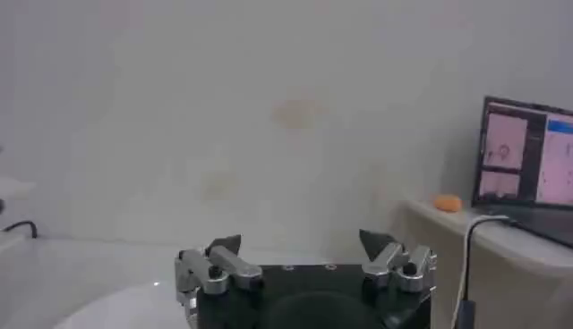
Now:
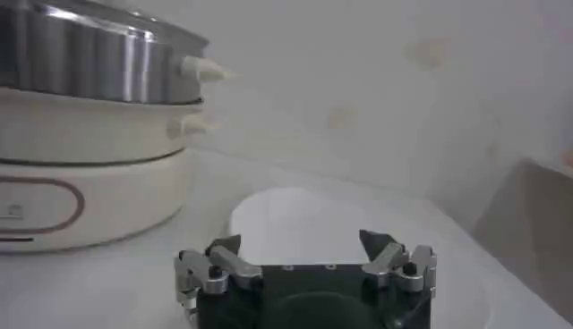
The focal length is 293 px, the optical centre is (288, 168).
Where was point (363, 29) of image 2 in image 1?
[225, 98]
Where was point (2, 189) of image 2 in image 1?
out of view
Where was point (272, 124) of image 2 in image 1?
[145, 200]
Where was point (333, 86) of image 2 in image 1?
[205, 155]
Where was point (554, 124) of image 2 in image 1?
[419, 169]
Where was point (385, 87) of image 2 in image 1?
[257, 151]
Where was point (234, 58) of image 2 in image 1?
[93, 137]
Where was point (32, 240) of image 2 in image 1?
out of view
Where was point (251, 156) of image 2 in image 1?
[126, 237]
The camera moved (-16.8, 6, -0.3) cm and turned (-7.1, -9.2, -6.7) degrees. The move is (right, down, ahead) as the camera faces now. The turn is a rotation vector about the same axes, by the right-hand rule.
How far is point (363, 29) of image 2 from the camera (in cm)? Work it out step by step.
Same point in image 1: (225, 98)
Lens distortion: small
Corrected for the turn = (225, 98) rotated by (7.1, 9.2, 6.7) degrees = (282, 56)
Parallax in x = 282 - 363 = -81 px
Pixels from centre = 282 - 288 = -6 px
Depth = (focal length · move right - pixels from centre · move ahead) / parallax = (293 · (-16.8) - (-6) · (-0.3)) / (-81) = (-4922.4 - 1.8) / (-81) = -4924.2 / (-81) = 60.8 cm
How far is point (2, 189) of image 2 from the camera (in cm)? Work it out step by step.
Same point in image 1: out of view, so can't triangulate
Estimated depth ≈ 22.7 cm
